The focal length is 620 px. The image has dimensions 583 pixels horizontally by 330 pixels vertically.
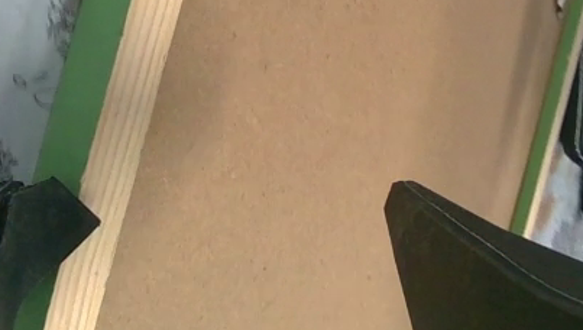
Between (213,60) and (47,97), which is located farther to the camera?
(213,60)

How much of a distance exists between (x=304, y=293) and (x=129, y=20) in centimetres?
14.3

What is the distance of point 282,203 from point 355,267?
0.218 feet

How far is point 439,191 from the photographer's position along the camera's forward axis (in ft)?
1.057

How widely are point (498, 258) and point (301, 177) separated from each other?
5.34 inches

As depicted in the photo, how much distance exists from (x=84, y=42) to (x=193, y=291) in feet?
0.295

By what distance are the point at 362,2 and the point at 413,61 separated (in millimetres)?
50

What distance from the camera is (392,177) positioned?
0.931ft

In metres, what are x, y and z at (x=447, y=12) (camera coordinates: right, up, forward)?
(0.070, 0.070, 0.288)

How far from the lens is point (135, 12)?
0.467 ft

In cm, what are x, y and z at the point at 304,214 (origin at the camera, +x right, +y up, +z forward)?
(0.4, -1.8, 23.8)

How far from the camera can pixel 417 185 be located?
139 mm

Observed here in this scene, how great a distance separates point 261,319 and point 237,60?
0.321 ft

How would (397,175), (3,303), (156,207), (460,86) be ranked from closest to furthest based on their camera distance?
(3,303), (156,207), (397,175), (460,86)

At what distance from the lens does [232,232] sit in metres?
0.208

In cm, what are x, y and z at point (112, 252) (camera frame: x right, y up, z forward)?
(-4.6, -2.2, 15.6)

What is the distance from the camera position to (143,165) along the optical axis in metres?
0.170

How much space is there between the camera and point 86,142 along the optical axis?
0.143 m

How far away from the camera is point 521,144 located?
39.9 centimetres

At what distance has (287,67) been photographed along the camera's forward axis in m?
0.209

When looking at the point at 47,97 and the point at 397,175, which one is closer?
the point at 47,97

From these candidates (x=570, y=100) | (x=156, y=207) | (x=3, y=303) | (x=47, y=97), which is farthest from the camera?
(x=570, y=100)

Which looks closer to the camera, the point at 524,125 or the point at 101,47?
the point at 101,47
